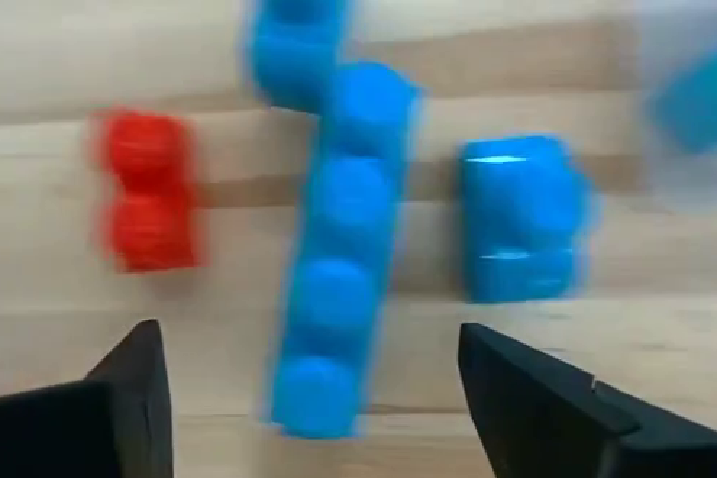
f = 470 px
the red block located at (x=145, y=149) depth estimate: 17.5 cm.
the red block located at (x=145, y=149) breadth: 2.9 cm.
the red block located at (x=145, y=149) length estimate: 6.0 cm.
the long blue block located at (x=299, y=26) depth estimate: 17.0 cm.
